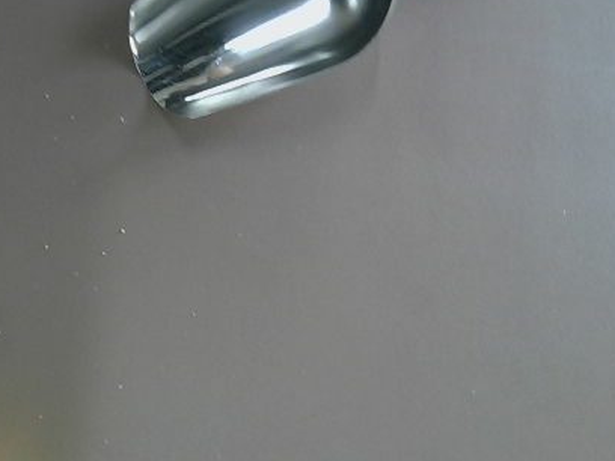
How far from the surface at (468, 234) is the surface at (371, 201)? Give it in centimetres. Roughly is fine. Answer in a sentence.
My estimate is 6 cm.

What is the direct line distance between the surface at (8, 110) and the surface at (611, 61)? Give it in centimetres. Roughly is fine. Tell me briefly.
Best guess: 35 cm.

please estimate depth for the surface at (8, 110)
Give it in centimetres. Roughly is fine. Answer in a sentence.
It's roughly 37 cm from the lens.

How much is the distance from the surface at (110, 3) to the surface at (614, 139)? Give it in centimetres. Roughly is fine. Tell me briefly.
Estimated: 30 cm.

